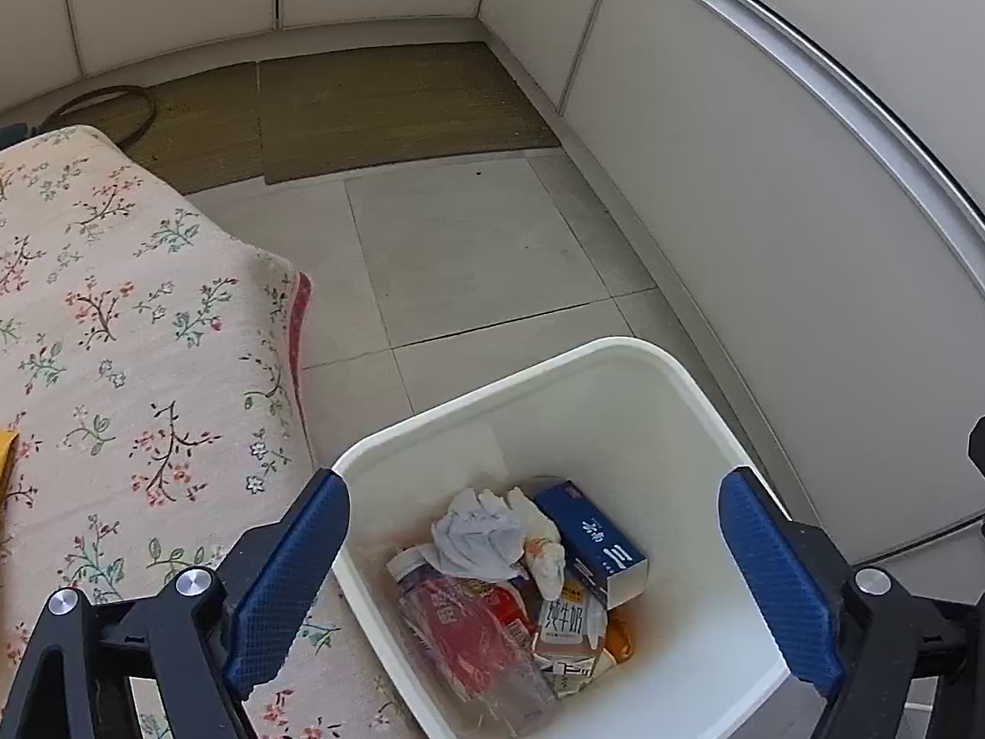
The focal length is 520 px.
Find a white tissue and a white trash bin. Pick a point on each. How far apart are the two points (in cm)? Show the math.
White tissue: at (478, 539), depth ≈ 34.8 cm
White trash bin: at (613, 418), depth ≈ 35.2 cm
Offset across the image ≈ 12.9 cm
Depth offset = 35.2 - 34.8 = 0.4 cm
Total distance = sqrt(offset across the image^2 + depth offset^2) = sqrt(12.9^2 + 0.4^2) = 12.9 cm
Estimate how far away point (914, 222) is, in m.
0.32
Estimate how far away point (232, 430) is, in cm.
22.2
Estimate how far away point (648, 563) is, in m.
0.39
